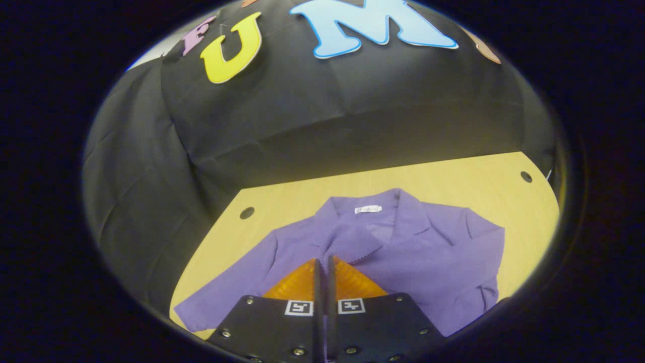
> Quick one: depth of the point at (333,265)?
The image puts the point at (333,265) at a depth of 12.0 cm.
> Quick one: depth of the point at (340,294)?
The image puts the point at (340,294) at a depth of 7.6 cm.
> Quick one: depth of the point at (450,225)?
The image puts the point at (450,225) at a depth of 21.0 cm.
> Quick one: depth of the point at (389,146)?
The image puts the point at (389,146) at a depth of 37.6 cm.
> Quick one: depth of the point at (456,190)?
The image puts the point at (456,190) at a depth of 25.8 cm.
> Quick one: depth of the point at (344,146)?
The image puts the point at (344,146) at a depth of 41.2 cm.
> How far away from the viewer does the point at (227,180) sit?
The depth of the point at (227,180) is 66.1 cm.
> Distance from the point at (344,146) to the point at (333,265)?
Measured in 3D, the distance from the point at (333,265) to the point at (344,146) is 35.4 cm.
